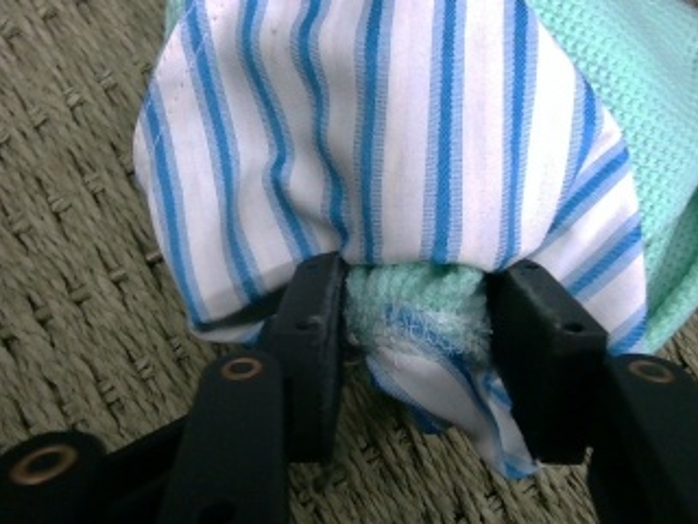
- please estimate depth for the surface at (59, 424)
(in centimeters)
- 12.8 centimeters
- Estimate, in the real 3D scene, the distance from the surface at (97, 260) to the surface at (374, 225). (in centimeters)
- 8.2 centimeters
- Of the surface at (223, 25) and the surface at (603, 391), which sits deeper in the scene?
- the surface at (223, 25)
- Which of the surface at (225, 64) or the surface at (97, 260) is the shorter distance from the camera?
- the surface at (225, 64)
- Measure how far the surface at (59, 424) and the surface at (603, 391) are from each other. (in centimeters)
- 13.0 centimeters
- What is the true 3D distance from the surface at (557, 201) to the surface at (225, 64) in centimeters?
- 6.8 centimeters
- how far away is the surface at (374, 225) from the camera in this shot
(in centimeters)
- 9.4 centimeters
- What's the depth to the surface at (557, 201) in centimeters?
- 8.6 centimeters
